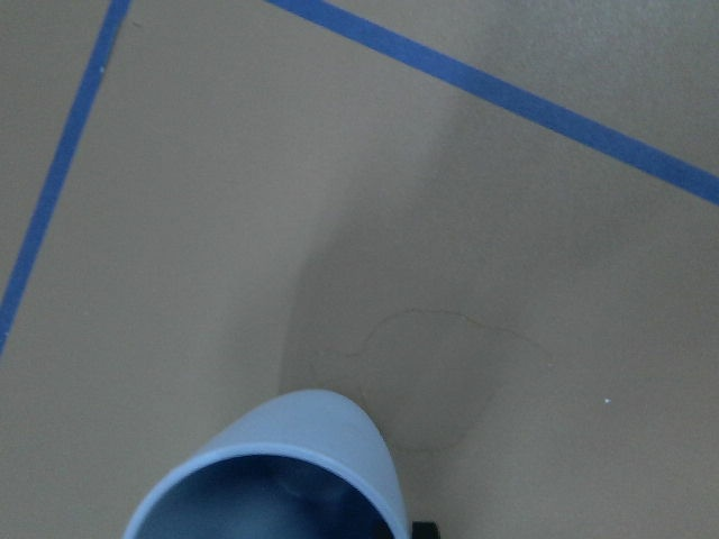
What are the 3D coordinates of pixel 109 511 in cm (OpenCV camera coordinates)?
(-12.8, 12.5, 26.5)

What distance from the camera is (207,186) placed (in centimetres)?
24.3

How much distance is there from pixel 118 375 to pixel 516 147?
218 millimetres

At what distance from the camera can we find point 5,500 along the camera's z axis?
27.4 cm

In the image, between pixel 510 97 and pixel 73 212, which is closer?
pixel 510 97

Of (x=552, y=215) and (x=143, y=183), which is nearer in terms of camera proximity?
(x=552, y=215)

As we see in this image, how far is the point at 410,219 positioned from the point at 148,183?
0.413 ft

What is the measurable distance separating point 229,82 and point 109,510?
0.729 feet

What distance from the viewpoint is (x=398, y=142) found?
231 millimetres

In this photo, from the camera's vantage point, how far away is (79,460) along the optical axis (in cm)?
26.4

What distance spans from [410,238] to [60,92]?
0.601ft

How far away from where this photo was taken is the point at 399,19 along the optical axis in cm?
23.4

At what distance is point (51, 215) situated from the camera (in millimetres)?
260

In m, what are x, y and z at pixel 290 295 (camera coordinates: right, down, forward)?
(-0.032, 0.013, 0.242)

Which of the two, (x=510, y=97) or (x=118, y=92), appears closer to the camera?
(x=510, y=97)

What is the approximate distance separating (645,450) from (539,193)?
12.6 centimetres

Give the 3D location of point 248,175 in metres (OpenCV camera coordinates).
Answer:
(-0.051, -0.043, 0.240)

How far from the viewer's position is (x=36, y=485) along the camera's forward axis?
0.27 metres

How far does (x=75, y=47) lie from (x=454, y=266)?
0.21 m

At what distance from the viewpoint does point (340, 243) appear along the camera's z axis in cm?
23.8

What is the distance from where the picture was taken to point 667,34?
222mm
